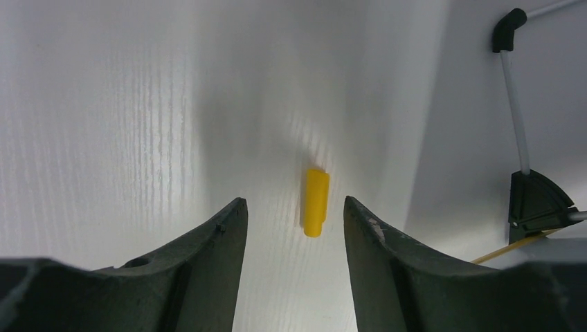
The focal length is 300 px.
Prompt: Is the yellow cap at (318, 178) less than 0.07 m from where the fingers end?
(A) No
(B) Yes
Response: B

